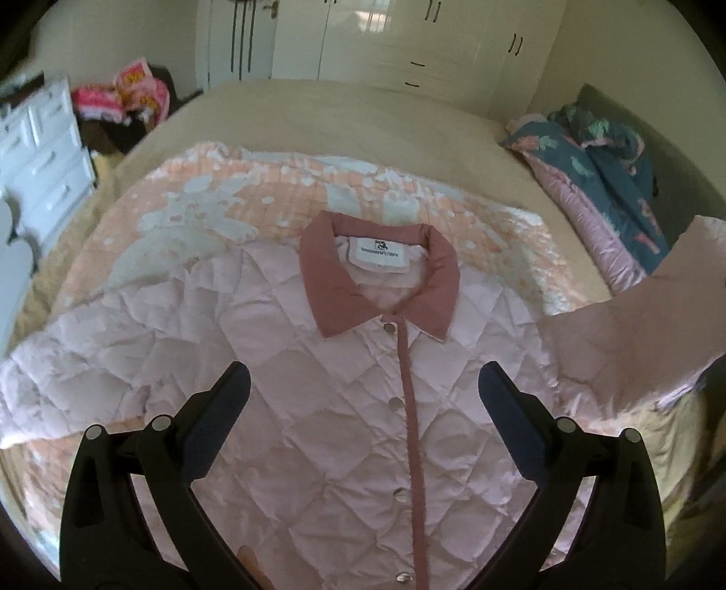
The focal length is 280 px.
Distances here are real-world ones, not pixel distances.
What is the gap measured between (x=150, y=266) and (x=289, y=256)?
0.225m

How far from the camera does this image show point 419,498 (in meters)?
0.218

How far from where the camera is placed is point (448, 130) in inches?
37.55

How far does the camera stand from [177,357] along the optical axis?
9.59 inches

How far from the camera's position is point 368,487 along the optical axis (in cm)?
22.0

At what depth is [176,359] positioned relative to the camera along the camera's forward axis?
242mm

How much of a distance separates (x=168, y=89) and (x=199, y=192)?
5.691 ft

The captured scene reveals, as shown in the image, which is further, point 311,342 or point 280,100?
point 280,100

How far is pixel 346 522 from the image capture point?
0.631 feet

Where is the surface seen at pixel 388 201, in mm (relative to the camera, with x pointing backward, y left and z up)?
(-523, -49, 170)

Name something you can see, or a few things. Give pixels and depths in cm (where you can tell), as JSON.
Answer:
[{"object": "jacket", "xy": [317, 362], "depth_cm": 29.4}, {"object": "peach blanket", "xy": [254, 199], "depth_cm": 46.3}, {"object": "duvet", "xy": [608, 181]}, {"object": "beige bed", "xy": [345, 117], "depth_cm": 80.9}]

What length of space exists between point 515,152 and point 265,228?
116.7 centimetres

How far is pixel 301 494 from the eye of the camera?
20.3 centimetres

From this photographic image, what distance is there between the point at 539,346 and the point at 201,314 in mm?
451

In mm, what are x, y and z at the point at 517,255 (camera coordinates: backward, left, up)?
(-512, -319, 70)

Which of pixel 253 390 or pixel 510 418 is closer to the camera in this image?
pixel 510 418

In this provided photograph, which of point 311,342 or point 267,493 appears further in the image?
point 311,342

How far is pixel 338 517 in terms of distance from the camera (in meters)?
0.194
